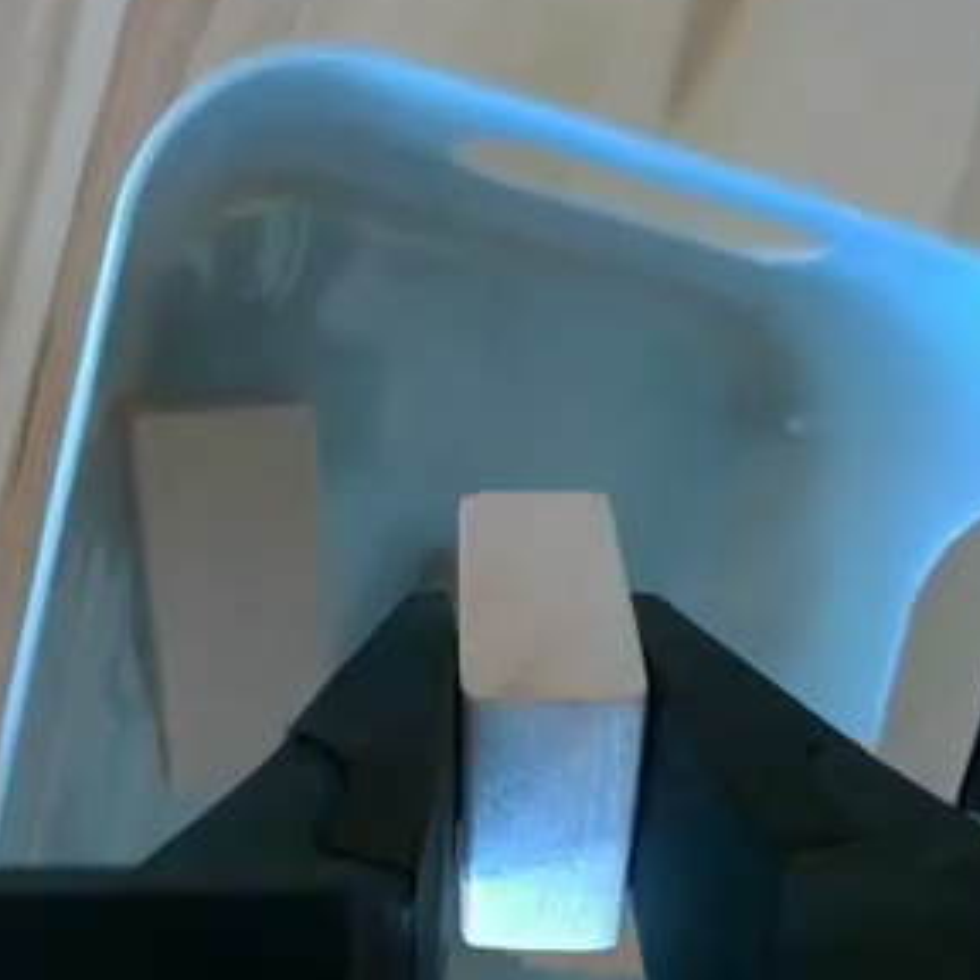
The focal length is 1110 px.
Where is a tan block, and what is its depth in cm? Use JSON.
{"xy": [546, 641], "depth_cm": 9.0}
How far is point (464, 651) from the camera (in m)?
0.09
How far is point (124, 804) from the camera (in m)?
0.21
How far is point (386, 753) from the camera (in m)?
0.07
